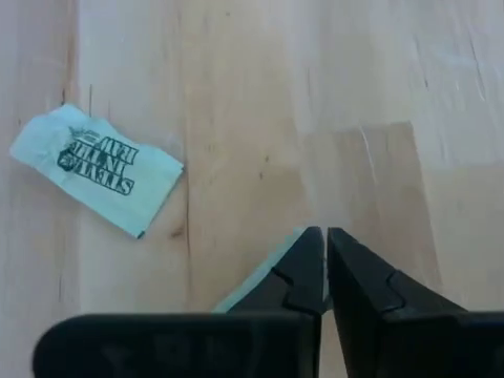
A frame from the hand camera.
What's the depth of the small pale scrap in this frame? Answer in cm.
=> around 13.0 cm
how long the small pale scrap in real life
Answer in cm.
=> around 5.7 cm
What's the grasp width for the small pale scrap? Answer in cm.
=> around 3.0 cm
